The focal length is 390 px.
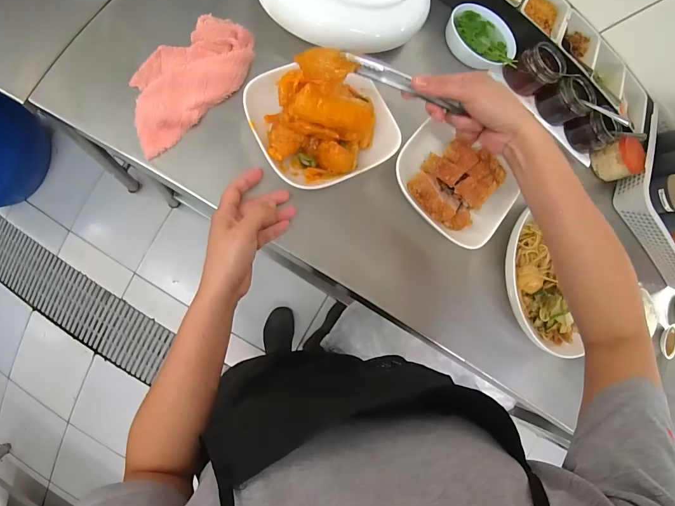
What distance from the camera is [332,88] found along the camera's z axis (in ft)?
1.130

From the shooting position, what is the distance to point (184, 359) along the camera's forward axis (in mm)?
321

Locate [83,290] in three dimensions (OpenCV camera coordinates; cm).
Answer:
(-84.9, 9.5, 110.5)

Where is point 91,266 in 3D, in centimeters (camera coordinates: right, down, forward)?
(-81.3, 1.5, 111.4)

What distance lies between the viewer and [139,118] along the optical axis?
1.251ft

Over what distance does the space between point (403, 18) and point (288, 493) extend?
55.0 cm

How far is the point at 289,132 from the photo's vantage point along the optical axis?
0.393 meters

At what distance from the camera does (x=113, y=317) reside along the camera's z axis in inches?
44.29

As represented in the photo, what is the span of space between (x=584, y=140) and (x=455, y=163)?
27.8cm

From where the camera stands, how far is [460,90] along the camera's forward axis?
1.017ft

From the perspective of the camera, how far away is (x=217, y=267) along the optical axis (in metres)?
0.341

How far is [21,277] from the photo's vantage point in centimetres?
102.5

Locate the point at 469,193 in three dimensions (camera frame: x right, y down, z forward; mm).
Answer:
(153, -73, 437)

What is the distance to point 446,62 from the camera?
1.681ft

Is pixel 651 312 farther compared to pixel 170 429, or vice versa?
pixel 651 312

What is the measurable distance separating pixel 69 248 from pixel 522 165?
4.329 ft

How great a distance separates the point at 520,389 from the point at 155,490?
1.658ft

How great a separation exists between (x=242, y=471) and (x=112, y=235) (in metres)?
1.160

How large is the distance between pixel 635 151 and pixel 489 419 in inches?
20.18
